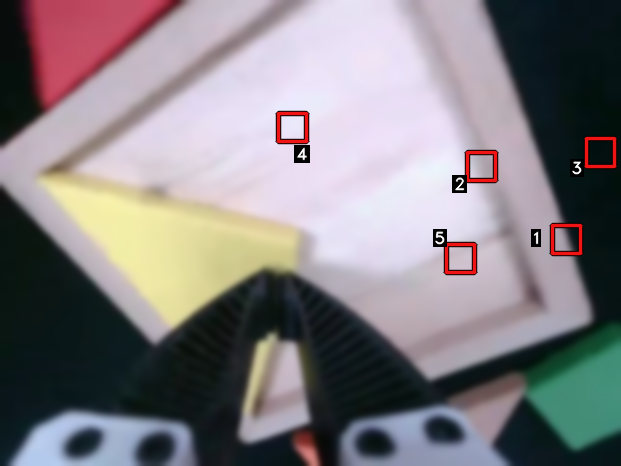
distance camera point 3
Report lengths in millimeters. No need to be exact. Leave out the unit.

120

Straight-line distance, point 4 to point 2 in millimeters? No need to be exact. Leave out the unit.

52

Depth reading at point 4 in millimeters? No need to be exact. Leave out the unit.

114

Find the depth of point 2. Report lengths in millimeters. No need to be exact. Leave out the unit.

119

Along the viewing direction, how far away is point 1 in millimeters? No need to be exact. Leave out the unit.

128

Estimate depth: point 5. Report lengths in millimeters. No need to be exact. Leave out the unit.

133

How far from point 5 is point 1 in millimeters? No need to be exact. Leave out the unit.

30

